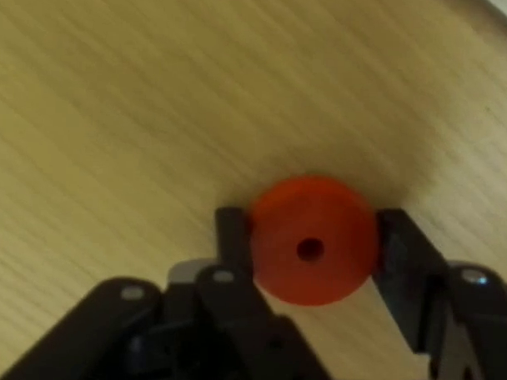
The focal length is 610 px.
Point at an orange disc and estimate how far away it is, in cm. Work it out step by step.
Position in the image: (312, 216)
Endpoints: (313, 176), (313, 305)
Size in the image = 305 - 176 = 129 px
Physical size: about 3.5 cm
Depth = focal length * physical size / size in the image = 610 * 3.5 / 129 = 16.6 cm
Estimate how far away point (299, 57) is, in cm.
15.5
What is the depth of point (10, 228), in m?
0.175
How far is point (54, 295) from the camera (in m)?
0.183
